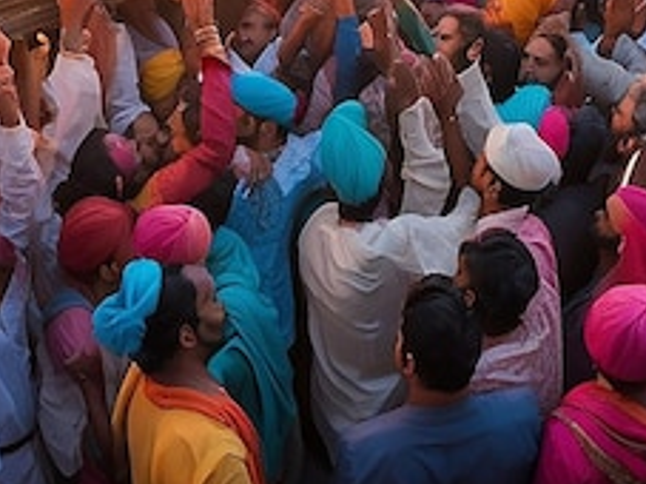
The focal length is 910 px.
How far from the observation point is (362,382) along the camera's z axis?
389 centimetres

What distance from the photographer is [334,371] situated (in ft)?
12.9

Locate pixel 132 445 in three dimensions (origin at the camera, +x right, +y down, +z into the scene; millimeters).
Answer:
(-562, 590, 2892)

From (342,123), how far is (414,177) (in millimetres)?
531

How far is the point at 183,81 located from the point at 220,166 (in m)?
1.28

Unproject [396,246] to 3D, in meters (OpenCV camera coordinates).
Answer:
(0.29, 0.01, 3.57)

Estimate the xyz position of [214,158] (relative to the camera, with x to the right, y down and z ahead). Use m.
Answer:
(-0.45, -0.36, 3.86)

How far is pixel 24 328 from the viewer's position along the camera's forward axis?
3696 mm

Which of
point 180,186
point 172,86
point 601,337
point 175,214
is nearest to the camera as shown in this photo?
point 601,337

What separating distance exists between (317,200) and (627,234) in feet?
4.61

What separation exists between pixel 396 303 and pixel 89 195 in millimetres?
1369

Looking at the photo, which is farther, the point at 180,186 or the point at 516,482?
the point at 180,186

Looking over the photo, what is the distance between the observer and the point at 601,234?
3788 millimetres

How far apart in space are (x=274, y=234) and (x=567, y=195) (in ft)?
4.49

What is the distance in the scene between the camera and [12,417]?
3.53 m

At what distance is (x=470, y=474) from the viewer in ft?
9.19

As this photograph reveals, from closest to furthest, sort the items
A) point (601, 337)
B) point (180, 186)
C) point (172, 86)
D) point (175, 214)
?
point (601, 337)
point (175, 214)
point (180, 186)
point (172, 86)

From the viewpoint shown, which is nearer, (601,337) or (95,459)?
(601,337)

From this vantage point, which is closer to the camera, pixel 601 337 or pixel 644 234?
pixel 601 337

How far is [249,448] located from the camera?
9.51 ft

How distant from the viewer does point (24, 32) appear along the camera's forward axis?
4.60 m

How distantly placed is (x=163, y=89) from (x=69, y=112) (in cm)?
74

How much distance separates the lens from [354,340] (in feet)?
12.4
